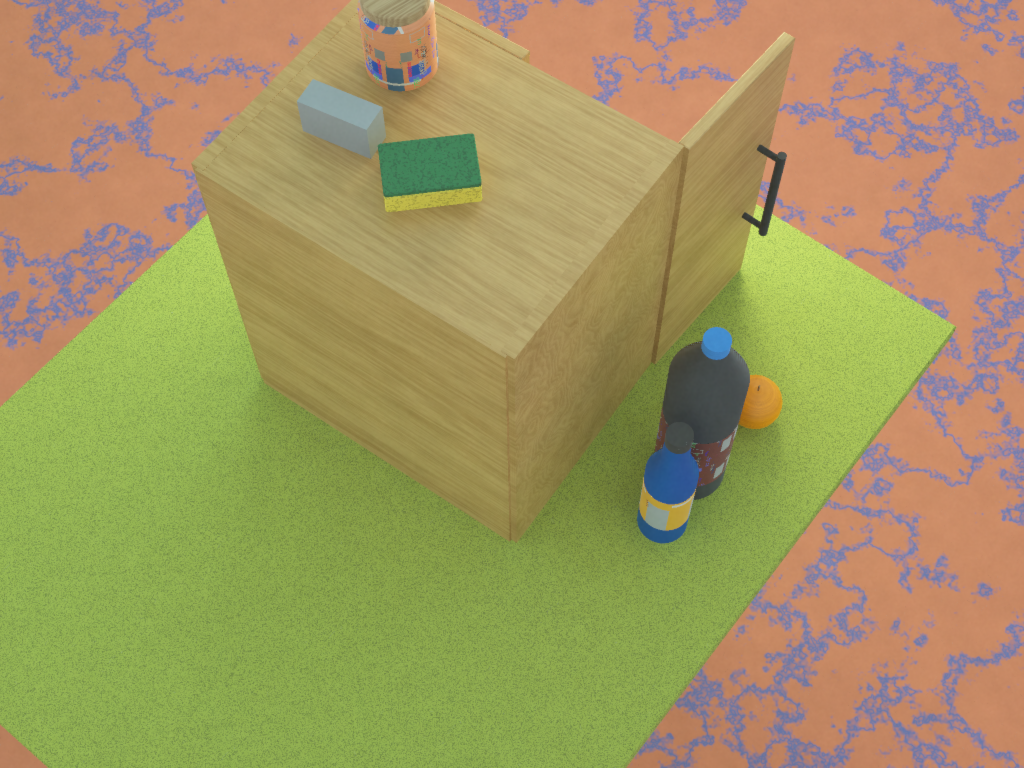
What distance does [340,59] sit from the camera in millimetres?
1542

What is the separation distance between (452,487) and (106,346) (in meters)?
0.504

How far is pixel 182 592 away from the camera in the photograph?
1739 mm

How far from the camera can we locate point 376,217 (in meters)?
1.447

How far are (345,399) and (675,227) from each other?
43.4 cm

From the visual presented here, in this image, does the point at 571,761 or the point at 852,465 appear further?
the point at 852,465

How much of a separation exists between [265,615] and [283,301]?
37.8 cm

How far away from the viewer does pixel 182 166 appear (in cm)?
302.3

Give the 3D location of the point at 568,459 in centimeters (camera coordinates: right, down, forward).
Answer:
(6.7, 9.0, 176.8)

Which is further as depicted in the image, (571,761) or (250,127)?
(571,761)

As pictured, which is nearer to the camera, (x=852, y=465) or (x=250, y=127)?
(x=250, y=127)

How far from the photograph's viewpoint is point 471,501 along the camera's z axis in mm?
1738

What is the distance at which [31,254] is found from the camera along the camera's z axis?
9.594ft

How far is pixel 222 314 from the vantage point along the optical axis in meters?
1.918

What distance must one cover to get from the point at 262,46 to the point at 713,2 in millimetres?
976

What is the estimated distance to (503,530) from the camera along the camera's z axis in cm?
174.8

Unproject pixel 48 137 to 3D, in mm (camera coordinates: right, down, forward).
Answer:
(-955, -508, 3060)

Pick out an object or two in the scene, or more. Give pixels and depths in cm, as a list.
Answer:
- bottle (706, 402): 157.8 cm
